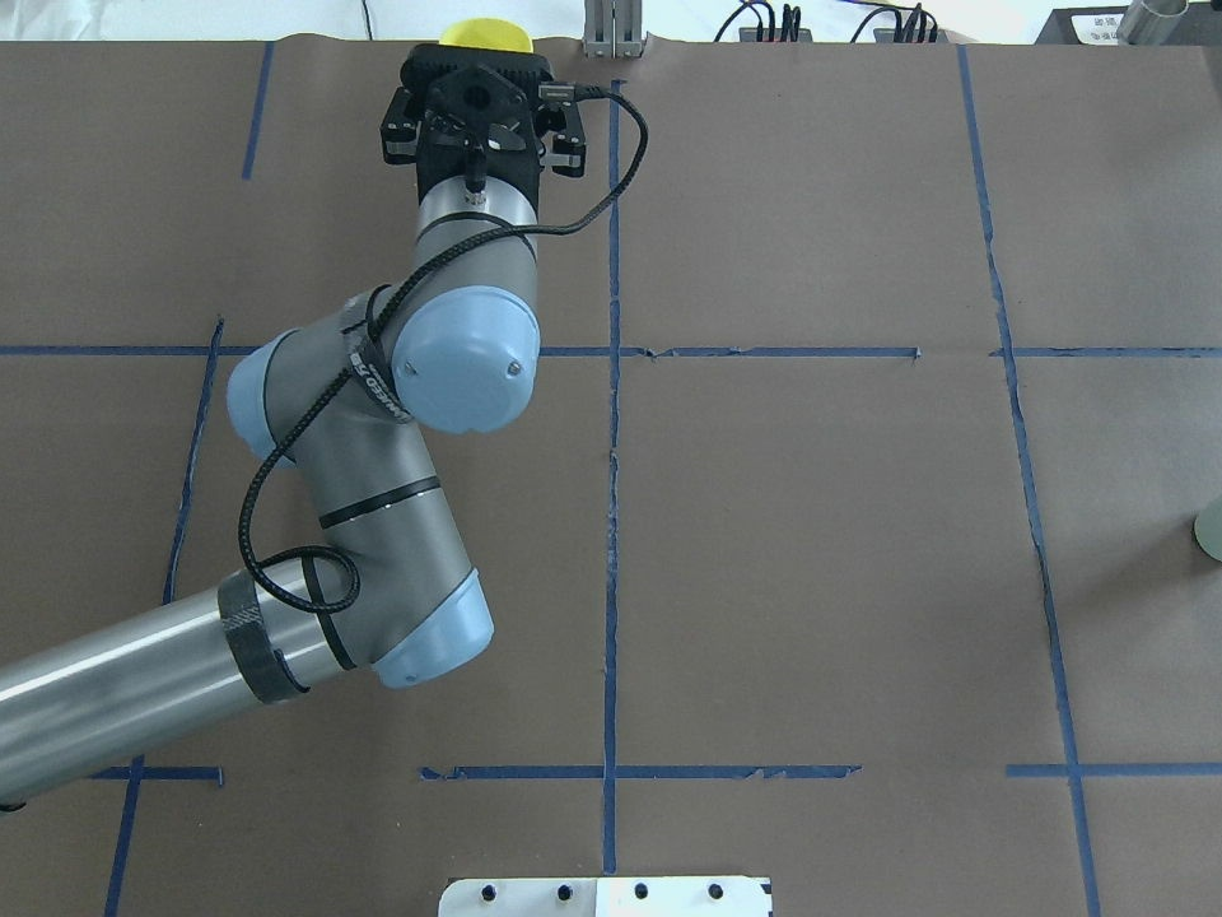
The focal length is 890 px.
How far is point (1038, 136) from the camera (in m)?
0.991
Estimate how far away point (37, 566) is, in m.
0.814
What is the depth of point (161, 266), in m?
0.931
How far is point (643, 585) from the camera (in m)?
0.815
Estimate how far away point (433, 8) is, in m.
1.199
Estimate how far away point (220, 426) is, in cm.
86.3
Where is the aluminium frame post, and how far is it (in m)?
(614, 29), 0.993 m
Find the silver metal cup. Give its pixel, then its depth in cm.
(1138, 26), 107.9 cm
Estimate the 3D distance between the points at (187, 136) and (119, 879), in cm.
74.8
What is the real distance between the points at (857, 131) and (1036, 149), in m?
0.199
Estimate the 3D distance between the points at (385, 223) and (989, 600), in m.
0.713
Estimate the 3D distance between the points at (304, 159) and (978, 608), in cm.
83.2
